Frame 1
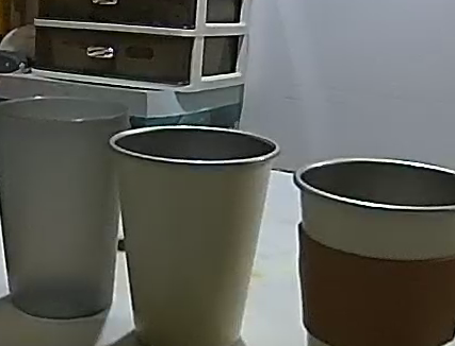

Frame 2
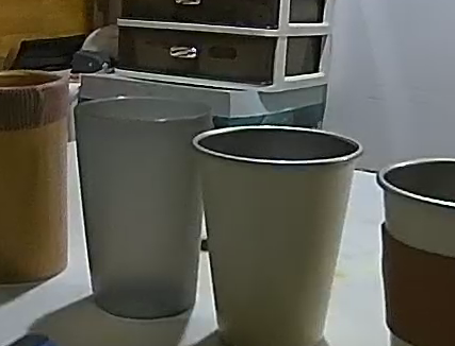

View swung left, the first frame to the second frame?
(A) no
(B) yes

(B)

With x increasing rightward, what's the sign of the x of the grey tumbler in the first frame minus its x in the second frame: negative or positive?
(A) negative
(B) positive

(A)

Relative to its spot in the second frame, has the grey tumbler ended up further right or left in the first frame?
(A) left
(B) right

(A)

